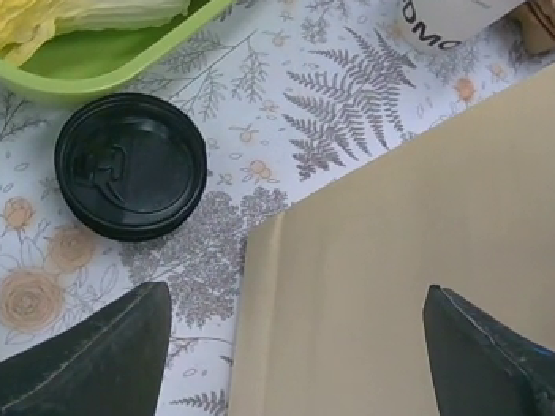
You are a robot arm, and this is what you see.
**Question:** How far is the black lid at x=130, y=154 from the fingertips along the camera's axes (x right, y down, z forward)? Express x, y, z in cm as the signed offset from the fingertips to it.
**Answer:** (-10.8, -6.3, 24.7)

